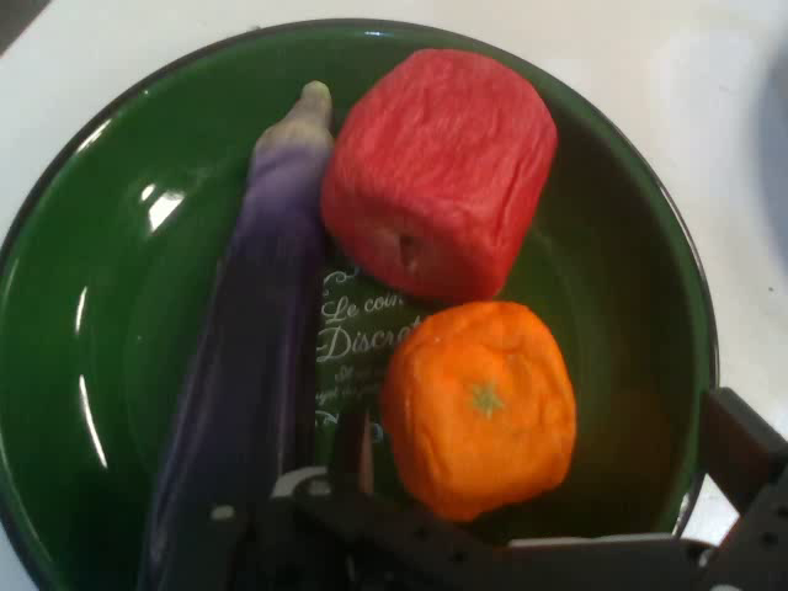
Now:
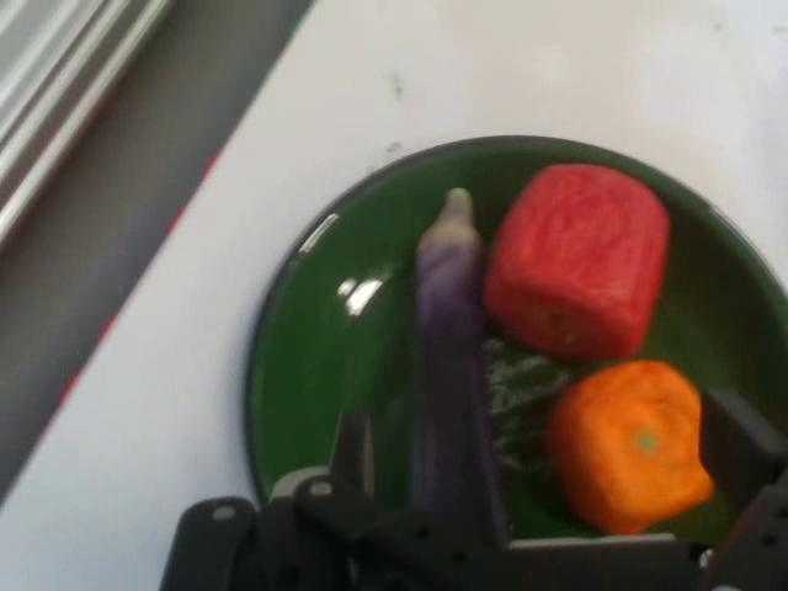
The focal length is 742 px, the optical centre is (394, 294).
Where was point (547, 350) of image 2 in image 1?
[396, 285]
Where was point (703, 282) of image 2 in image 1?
[595, 224]
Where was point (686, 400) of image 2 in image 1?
[544, 352]
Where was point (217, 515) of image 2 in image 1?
on the gripper
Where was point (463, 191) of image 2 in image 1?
[325, 86]
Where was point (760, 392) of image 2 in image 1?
[646, 360]
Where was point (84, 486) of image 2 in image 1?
out of view
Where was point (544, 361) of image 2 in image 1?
[398, 302]
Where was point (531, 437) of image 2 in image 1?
[367, 393]
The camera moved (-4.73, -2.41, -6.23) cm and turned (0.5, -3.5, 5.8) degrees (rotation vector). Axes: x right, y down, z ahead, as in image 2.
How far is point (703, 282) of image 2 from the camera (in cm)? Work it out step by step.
Match in image 1: (595, 224)
Lens distortion: small
With the camera's turn undone = (595, 224) rotated by (-0.5, 3.5, -5.8) degrees = (636, 207)
Parallax in y = 207 − 282 = -75 px
Pixels from centre = 207 − 294 = -87 px
Depth = (focal length × move down − pixels from centre × move ahead) ÷ parallax = (742 × (-2.41) − (-87) × (-6.23)) ÷ (-75) = (-1788.22 − 542.01) ÷ (-75) = -2330.23 ÷ (-75) = 31.1 cm
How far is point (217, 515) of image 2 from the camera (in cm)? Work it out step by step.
Match in image 1: it moves with the camera, so can't triangulate
Depth by eye ≈ 11.9 cm
